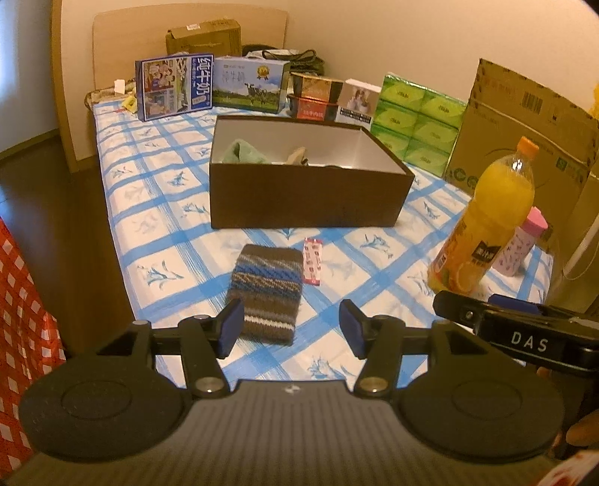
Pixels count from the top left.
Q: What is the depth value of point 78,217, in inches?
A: 45.4
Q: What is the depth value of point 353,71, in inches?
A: 55.7
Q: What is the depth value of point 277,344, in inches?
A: 12.0
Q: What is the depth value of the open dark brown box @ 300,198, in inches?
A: 17.0
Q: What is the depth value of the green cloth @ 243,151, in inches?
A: 20.7
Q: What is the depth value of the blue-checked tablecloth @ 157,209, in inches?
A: 18.0
